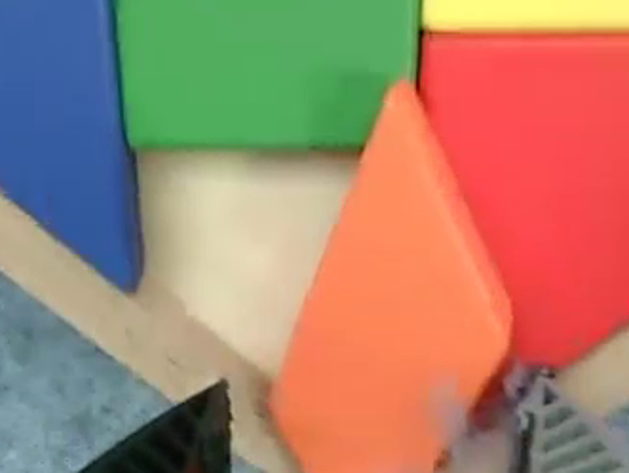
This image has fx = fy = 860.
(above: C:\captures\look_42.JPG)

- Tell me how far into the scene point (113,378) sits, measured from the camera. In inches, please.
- 5.3 inches.
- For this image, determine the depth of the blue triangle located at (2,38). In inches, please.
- 4.0 inches.
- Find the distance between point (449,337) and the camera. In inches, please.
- 4.2 inches.
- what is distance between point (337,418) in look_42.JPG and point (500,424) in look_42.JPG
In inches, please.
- 0.9 inches.
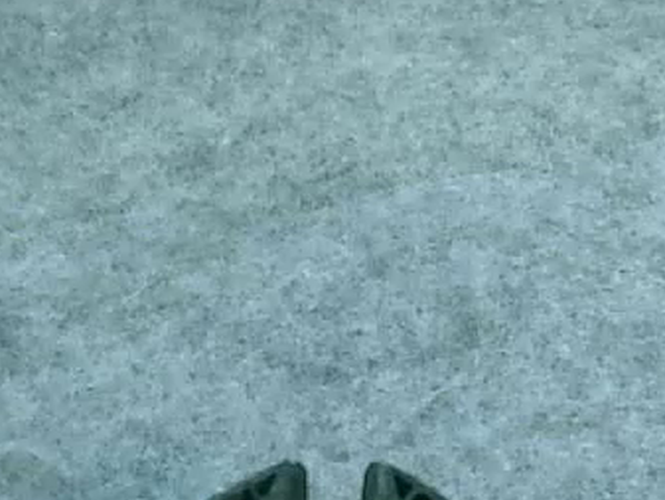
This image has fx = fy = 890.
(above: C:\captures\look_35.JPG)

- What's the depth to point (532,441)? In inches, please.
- 6.7 inches.
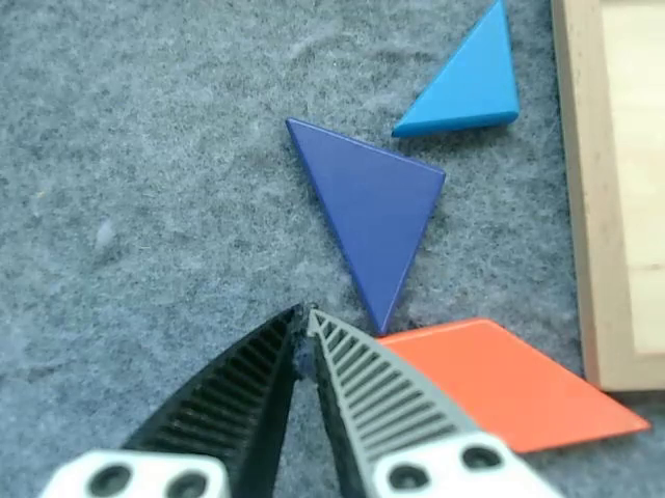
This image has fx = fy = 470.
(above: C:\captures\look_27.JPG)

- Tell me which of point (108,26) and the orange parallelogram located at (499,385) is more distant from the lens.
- Point (108,26).
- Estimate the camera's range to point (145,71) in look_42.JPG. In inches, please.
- 4.1 inches.
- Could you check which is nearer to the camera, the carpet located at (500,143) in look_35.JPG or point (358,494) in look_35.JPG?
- Point (358,494) in look_35.JPG.
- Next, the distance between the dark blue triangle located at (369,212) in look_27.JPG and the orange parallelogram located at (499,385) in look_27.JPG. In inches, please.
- 2.2 inches.
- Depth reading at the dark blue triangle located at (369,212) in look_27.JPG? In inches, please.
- 5.0 inches.
